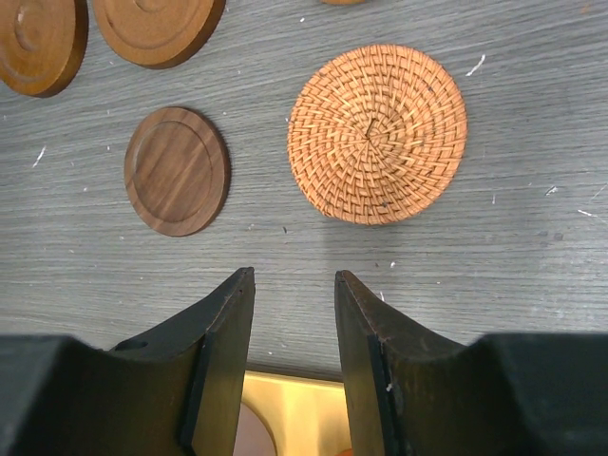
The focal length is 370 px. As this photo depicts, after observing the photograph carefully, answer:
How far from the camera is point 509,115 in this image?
184mm

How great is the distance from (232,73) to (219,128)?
0.04 m

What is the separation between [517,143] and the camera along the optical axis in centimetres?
18.4

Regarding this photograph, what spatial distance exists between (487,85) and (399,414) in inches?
7.10

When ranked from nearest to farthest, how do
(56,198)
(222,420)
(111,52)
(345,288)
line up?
(222,420), (345,288), (111,52), (56,198)

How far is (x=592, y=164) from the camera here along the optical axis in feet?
0.57

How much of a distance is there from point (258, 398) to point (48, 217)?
240mm

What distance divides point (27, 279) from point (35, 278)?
0.042 feet

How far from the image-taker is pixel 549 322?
18.6 cm

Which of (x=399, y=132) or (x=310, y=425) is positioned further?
(x=310, y=425)

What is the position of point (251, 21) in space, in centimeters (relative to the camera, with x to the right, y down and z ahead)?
(-3.0, -13.2, 23.1)

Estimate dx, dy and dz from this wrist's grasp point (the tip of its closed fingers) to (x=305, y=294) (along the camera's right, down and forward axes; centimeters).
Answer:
(0.6, 2.1, 8.7)

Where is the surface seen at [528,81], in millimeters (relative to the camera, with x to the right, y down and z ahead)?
(111, -73, 179)

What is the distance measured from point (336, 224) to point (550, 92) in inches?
4.92

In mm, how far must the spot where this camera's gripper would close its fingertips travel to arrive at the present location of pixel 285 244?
90

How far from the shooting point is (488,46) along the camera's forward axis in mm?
184

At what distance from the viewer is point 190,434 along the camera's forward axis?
0.07 m

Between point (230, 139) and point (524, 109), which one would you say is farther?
point (230, 139)

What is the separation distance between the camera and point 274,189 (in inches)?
9.34

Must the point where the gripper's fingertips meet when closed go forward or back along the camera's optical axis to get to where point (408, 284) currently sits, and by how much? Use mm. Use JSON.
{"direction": "forward", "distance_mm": 62}

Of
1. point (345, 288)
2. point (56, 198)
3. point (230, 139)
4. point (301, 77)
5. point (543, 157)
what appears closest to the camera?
point (345, 288)

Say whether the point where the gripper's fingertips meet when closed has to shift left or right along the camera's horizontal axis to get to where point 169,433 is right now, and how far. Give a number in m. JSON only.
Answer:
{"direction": "left", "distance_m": 0.019}

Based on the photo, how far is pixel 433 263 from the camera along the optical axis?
8.06 inches

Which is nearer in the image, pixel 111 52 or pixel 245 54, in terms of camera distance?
pixel 245 54

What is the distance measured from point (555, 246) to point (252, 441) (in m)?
0.21

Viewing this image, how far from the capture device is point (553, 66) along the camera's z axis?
175mm

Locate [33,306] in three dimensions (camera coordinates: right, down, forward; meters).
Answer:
(-0.248, 0.069, 0.345)
